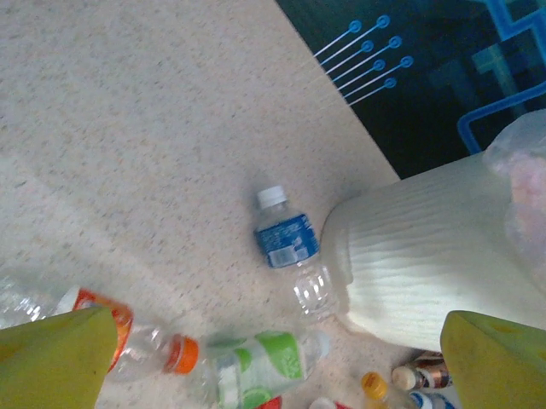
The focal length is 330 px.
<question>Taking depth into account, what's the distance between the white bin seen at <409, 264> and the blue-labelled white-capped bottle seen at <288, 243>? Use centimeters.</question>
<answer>around 13.4 centimeters</answer>
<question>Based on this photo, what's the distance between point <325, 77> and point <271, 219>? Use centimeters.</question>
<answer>around 33.2 centimeters</answer>
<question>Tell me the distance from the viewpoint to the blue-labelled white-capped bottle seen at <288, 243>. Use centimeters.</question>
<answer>around 36.5 centimeters</answer>
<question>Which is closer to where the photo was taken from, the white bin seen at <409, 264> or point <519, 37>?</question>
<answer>the white bin seen at <409, 264></answer>
